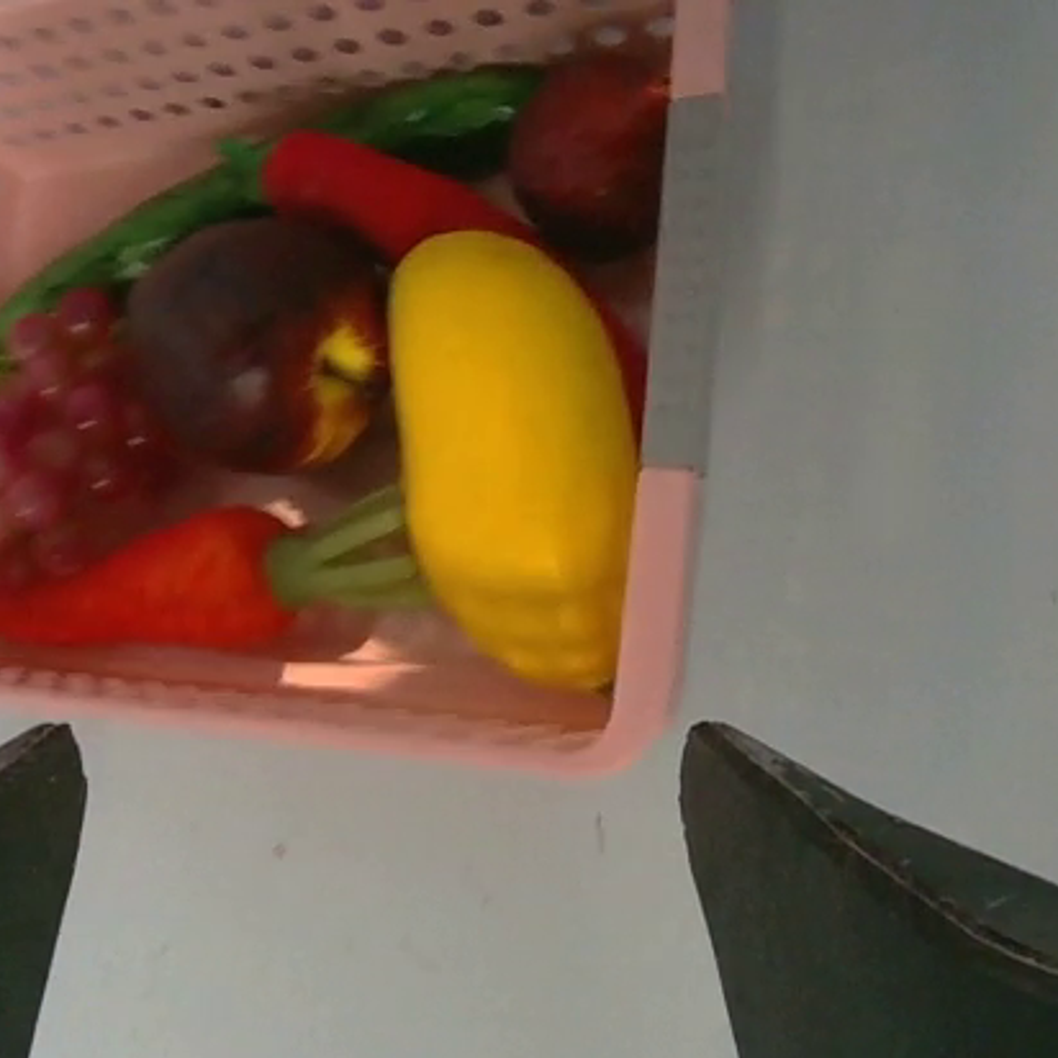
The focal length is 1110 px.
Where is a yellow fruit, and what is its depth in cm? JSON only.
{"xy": [517, 450], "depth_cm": 26.5}
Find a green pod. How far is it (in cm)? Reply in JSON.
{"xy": [109, 245], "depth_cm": 36.0}
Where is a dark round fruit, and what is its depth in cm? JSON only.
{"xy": [250, 332], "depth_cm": 29.9}
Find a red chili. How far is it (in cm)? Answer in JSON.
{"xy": [391, 191], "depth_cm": 30.4}
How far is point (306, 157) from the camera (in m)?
0.311
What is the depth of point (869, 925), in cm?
9.1
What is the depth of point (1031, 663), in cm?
26.3
